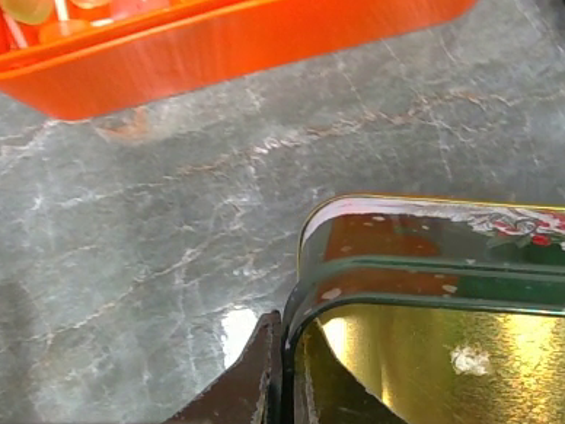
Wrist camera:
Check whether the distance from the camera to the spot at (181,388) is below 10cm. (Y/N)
N
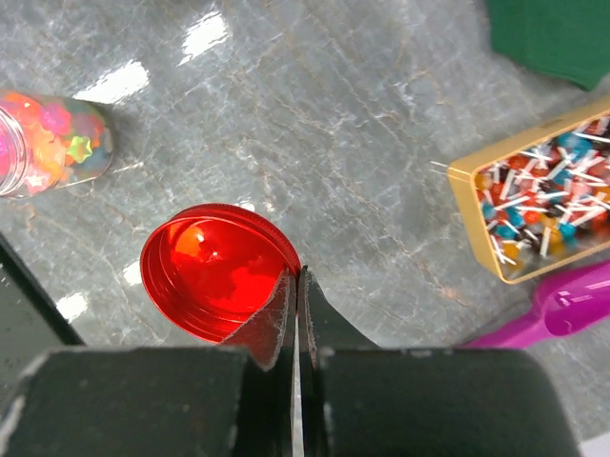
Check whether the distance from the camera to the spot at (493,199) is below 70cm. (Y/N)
Y
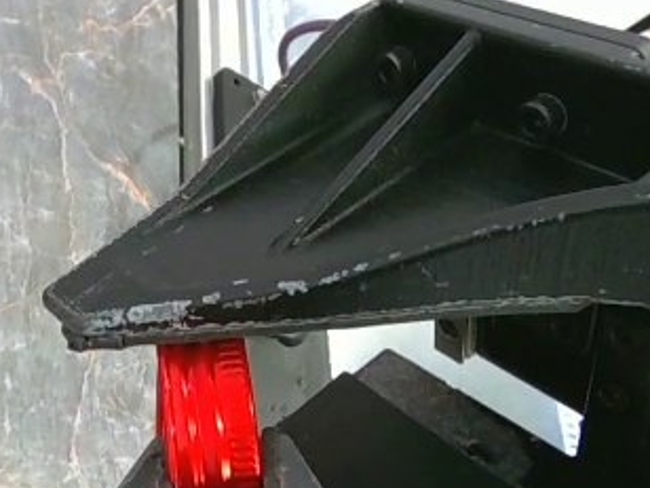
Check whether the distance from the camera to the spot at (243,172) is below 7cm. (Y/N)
N
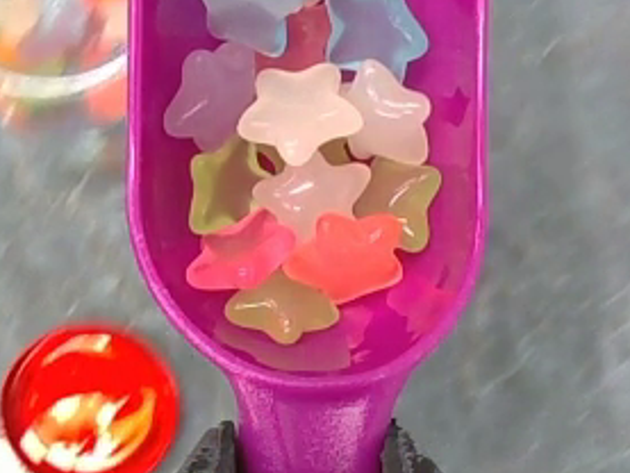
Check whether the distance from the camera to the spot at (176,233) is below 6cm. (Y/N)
N
